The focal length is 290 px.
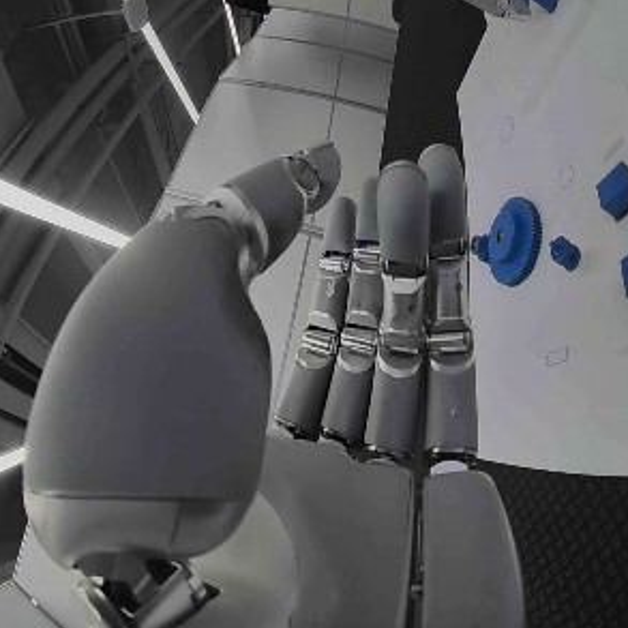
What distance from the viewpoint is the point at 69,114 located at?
134.2 cm

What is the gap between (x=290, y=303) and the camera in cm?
127.6

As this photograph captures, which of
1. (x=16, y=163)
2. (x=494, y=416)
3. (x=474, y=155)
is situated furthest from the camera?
(x=16, y=163)

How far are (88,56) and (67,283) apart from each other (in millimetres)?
1665

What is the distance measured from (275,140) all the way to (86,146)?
163.9 centimetres

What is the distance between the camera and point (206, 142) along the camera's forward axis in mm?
1534

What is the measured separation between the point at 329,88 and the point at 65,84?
86.73 inches

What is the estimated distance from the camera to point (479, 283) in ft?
0.90

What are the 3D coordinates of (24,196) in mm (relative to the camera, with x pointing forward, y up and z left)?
(864, 412, 1355)

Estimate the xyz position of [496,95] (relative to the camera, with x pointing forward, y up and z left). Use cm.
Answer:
(24.5, 17.5, -20.3)

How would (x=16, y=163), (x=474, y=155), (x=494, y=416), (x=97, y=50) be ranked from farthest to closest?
(x=97, y=50) → (x=16, y=163) → (x=474, y=155) → (x=494, y=416)

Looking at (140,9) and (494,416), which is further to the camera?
(140,9)

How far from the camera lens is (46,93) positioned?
1.37 meters

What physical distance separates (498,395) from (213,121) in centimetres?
189.5

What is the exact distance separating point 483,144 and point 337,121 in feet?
5.22

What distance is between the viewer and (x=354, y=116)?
166.2cm

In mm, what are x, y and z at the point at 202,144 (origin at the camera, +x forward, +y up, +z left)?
(1524, 818, 658)

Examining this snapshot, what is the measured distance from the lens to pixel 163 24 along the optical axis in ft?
7.39

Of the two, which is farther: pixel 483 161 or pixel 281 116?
pixel 281 116

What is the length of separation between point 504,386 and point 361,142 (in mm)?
1633

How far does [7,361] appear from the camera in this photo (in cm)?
139.9

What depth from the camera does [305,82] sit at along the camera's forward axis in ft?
5.76

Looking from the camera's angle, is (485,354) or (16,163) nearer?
(485,354)
